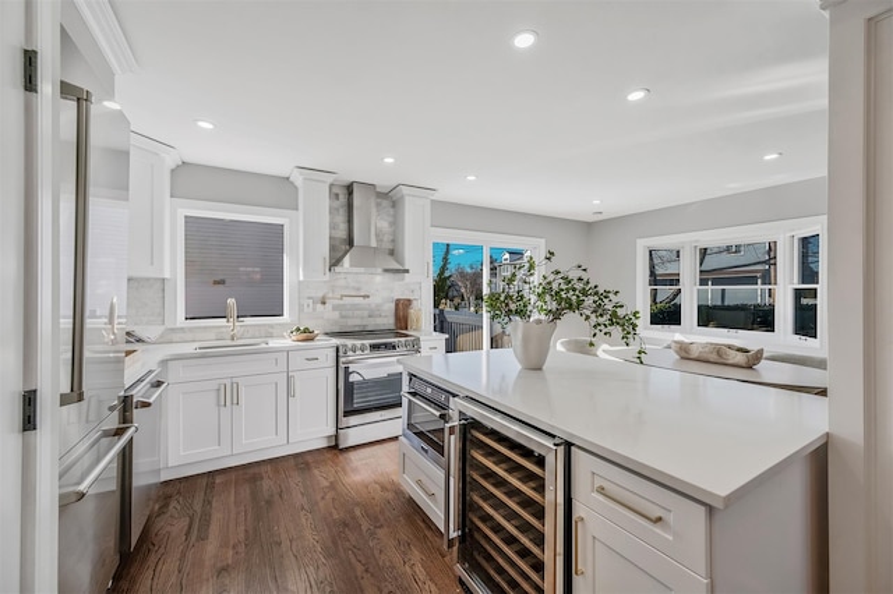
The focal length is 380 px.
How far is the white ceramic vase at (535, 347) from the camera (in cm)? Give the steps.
Edge pixels: (534, 319), (533, 370)
True size ≈ 27.1 cm
Size in pixels = sqrt((534 - 533)^2 + (370 - 319)^2) = 51 px
Depth = focal length * true size / size in pixels = 380 * 27.1 / 51 = 201.9 cm
